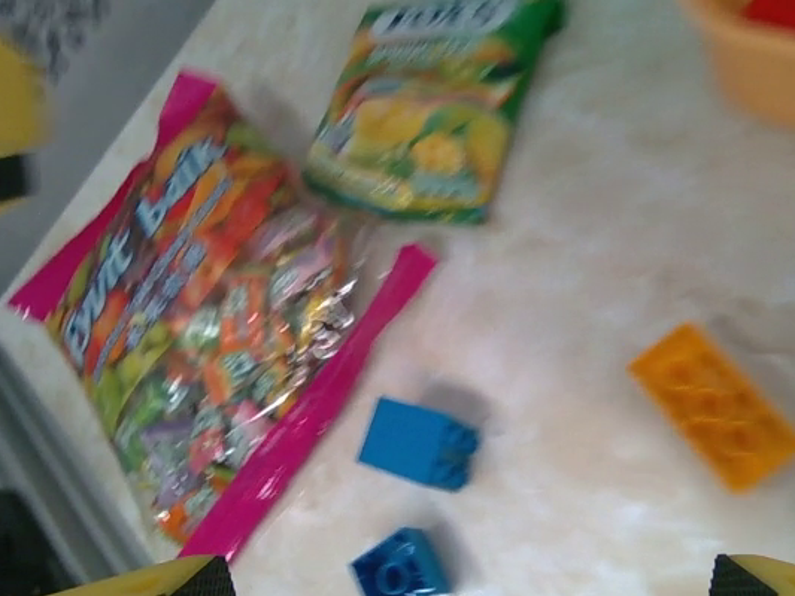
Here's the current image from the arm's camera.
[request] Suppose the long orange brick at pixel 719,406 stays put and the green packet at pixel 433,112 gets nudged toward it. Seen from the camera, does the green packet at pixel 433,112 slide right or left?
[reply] right
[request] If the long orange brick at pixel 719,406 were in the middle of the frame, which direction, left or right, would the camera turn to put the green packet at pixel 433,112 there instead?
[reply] left
